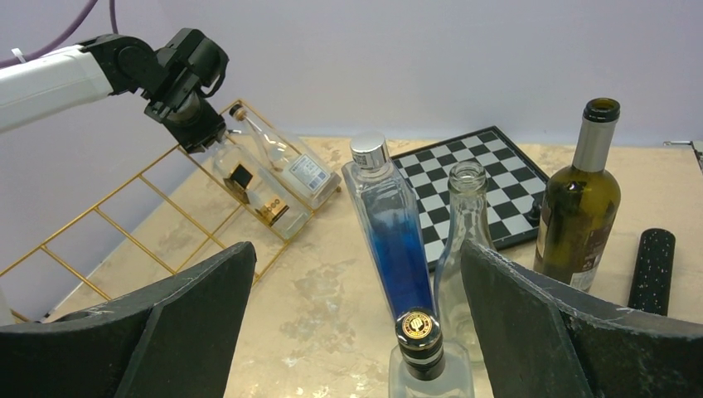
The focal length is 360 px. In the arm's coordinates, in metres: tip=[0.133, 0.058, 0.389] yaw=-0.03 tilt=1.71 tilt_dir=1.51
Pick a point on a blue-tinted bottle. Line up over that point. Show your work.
Blue-tinted bottle: pixel (390, 225)
Spot straight below the gripper: below the image
Offset right in the image ≈ 0.002 m
Offset up in the image ≈ 0.175 m
Image right, in the arm's axes = (cos(yaw), sin(yaw)) = (cos(-0.03), sin(-0.03)) = (1.000, -0.030)
Image up, in the arm's axes = (-sin(yaw), cos(yaw)) = (0.030, 1.000)
Move = offset right × image right + offset up × image up = 0.002 × (1.000, -0.030) + 0.175 × (0.030, 1.000) = (0.007, 0.175) m
New position = tip + move = (0.133, 0.058) + (0.007, 0.175) = (0.140, 0.233) m
Length of the move = √(0.007² + 0.175²) = 0.175 m
Lined up before moving (within 0.02 m)? 0.175 ≥ 0.02, so no
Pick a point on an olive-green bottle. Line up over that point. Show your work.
Olive-green bottle: pixel (580, 208)
Spot straight below the gripper: below the image
Offset right in the image ≈ 0.200 m
Offset up in the image ≈ 0.193 m
Image right, in the arm's axes = (cos(yaw), sin(yaw)) = (cos(-0.03), sin(-0.03)) = (1.000, -0.030)
Image up, in the arm's axes = (-sin(yaw), cos(yaw)) = (0.030, 1.000)
Move = offset right × image right + offset up × image up = 0.200 × (1.000, -0.030) + 0.193 × (0.030, 1.000) = (0.206, 0.187) m
New position = tip + move = (0.133, 0.058) + (0.206, 0.187) = (0.339, 0.245) m
Length of the move = √(0.206² + 0.187²) = 0.278 m
Lined up before moving (within 0.02 m)? 0.278 ≥ 0.02, so no
